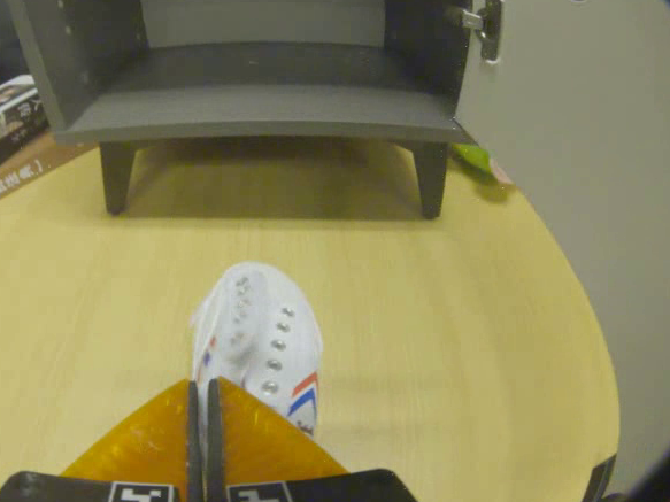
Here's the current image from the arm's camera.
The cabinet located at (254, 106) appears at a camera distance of 27 centimeters.
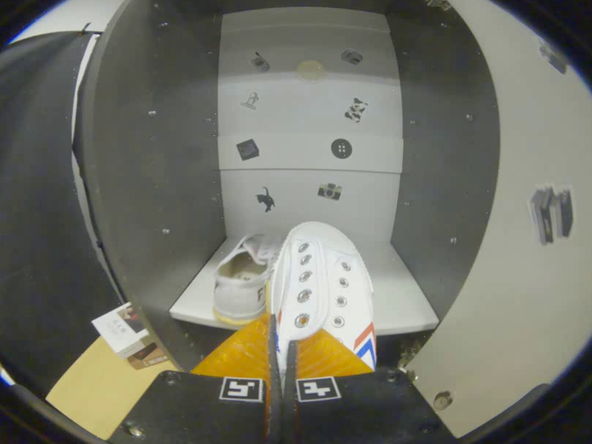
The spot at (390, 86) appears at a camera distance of 35 centimeters.
